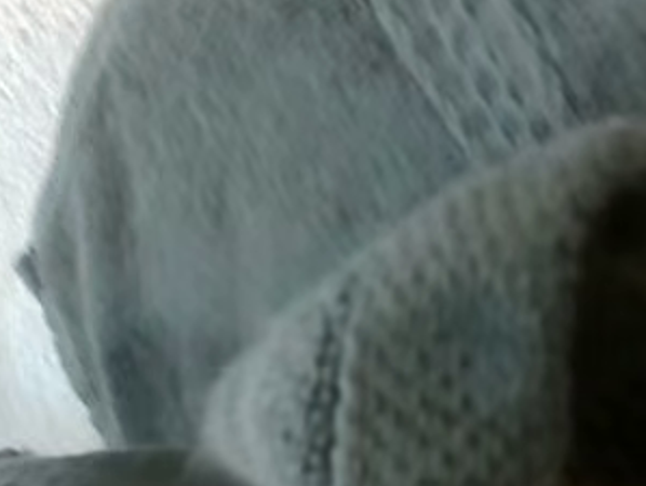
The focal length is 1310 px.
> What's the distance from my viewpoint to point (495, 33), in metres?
0.169
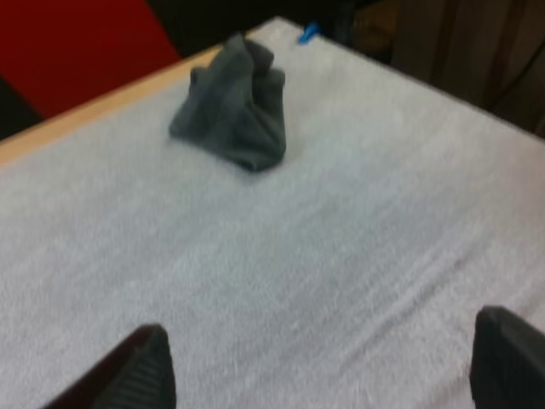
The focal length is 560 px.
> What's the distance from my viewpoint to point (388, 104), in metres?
0.705
